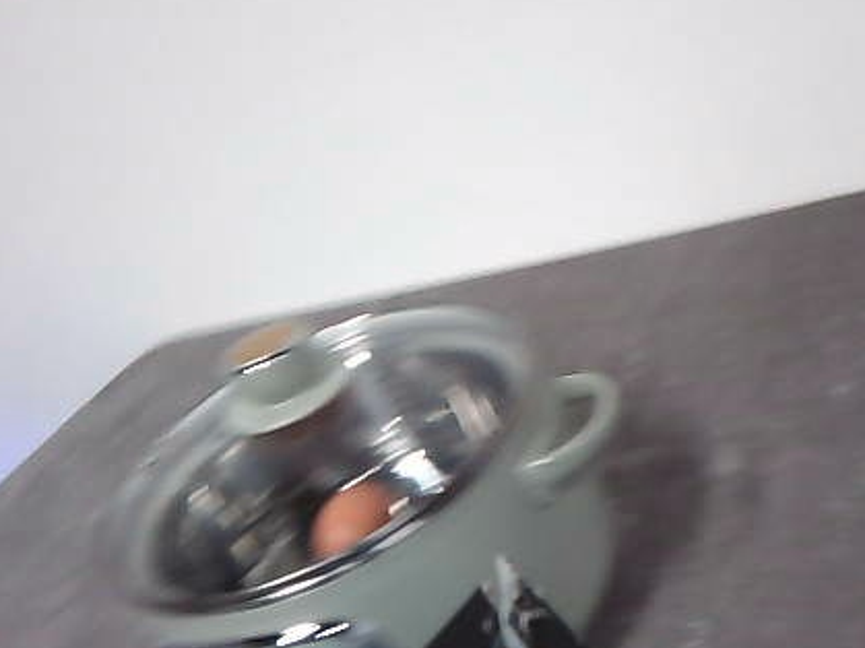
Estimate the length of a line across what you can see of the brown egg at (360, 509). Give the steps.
True span ~ 5.1 cm
Endpoints: (311, 543), (389, 489)
Apparent span = sqrt((389 - 311)**2 + (543 - 489)**2) = 95 px
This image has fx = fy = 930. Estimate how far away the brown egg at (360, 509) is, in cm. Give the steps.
Depth = focal length * true span / apparent span = 930 * 5.1 / 95 = 49.9 cm
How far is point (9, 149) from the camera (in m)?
1.011
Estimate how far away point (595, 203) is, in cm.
84.6
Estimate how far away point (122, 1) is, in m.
0.871
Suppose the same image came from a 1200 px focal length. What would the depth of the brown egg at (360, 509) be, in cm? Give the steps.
Depth = focal length * true span / apparent span = 1200 * 5.1 / 95 = 64.4 cm
